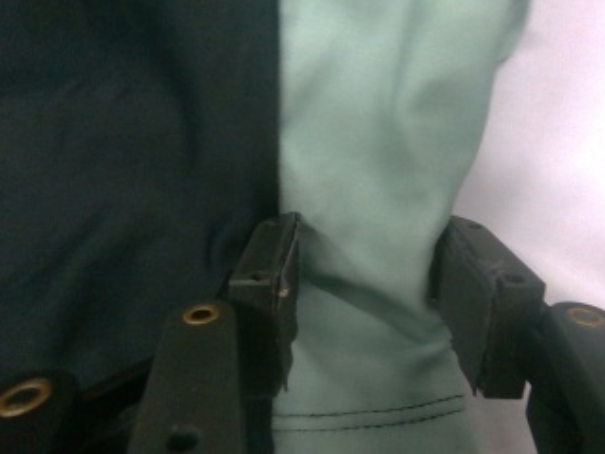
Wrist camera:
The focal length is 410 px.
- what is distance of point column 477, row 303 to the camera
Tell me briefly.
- 7.3 cm or so.
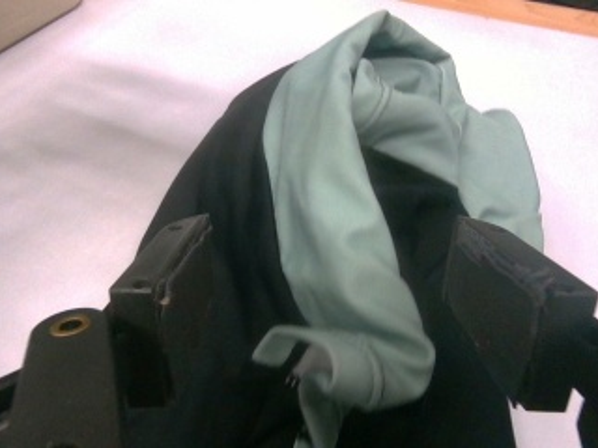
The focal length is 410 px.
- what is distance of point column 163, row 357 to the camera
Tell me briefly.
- 7.1 cm or so.
